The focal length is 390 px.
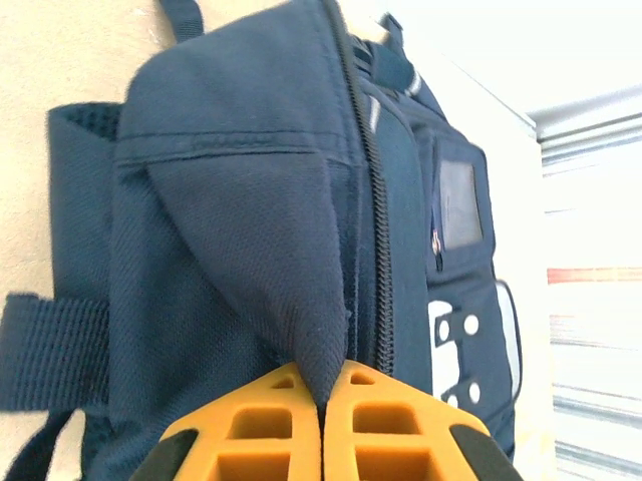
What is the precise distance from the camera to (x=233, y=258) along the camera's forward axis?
0.088 metres

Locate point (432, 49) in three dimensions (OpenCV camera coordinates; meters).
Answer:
(0.145, -0.236, 0.485)

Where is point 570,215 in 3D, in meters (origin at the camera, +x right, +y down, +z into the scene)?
(0.455, -0.040, 0.696)

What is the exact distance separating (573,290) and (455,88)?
0.425 meters

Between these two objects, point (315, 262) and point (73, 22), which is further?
point (73, 22)

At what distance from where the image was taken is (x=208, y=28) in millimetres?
279

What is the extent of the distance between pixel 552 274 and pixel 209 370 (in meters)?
0.755

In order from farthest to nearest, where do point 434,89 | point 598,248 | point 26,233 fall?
point 598,248
point 434,89
point 26,233

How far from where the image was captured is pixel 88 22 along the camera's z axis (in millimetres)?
227

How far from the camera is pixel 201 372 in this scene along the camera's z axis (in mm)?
103

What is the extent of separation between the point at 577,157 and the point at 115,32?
29.67 inches

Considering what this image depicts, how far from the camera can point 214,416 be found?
0.067 m

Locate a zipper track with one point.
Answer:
[382, 252]

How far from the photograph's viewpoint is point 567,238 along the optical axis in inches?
27.34

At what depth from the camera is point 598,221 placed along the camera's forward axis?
66.3 cm

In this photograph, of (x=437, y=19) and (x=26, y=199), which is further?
(x=437, y=19)

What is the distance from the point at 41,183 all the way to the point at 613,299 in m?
0.774

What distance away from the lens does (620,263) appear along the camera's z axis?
2.076 feet
